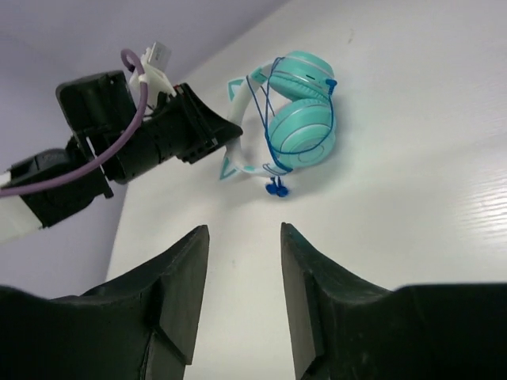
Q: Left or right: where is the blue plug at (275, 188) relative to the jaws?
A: Right!
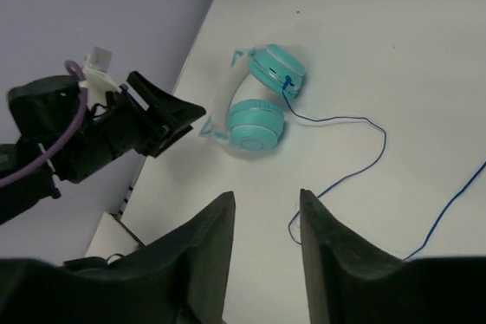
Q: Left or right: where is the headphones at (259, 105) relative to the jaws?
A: Left!
